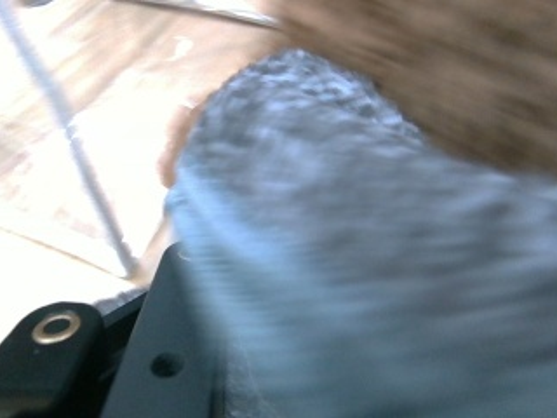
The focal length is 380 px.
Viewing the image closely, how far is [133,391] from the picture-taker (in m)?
0.05

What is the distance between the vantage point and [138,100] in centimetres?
27.1

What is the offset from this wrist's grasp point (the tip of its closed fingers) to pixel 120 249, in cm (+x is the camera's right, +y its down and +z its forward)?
(-8.8, 2.0, 8.6)

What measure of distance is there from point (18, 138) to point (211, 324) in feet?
0.84

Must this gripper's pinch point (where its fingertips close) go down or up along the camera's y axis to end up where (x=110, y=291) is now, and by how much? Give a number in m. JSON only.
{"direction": "down", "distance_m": 0.039}

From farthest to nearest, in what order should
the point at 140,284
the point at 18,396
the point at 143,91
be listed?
the point at 143,91 → the point at 140,284 → the point at 18,396

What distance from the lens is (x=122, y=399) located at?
0.154 feet

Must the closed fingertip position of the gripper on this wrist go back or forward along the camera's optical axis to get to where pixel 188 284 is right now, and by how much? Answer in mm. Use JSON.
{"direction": "back", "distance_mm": 43}

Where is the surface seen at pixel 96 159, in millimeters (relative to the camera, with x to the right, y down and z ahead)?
(-117, -32, 236)

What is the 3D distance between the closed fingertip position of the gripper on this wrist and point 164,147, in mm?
160

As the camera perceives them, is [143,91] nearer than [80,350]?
No

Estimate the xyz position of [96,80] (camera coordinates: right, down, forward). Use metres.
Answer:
(-0.141, -0.099, 0.283)

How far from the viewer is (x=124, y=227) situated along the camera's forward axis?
0.681ft

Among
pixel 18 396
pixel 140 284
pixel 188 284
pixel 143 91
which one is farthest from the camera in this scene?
pixel 143 91

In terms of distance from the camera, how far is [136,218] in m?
0.21

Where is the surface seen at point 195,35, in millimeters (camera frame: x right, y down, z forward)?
(-72, -149, 321)

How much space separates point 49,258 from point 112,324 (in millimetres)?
158

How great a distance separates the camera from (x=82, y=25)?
1.076ft

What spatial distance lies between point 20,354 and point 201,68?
0.902 ft

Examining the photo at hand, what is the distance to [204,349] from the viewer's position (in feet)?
0.18

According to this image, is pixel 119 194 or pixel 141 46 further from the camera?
pixel 141 46

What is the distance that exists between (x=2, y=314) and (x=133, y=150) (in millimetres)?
119

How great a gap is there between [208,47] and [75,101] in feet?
0.38

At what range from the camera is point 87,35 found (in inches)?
12.54

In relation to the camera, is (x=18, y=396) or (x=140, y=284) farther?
(x=140, y=284)

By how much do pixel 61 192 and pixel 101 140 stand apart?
0.05 metres

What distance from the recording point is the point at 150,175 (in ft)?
0.76
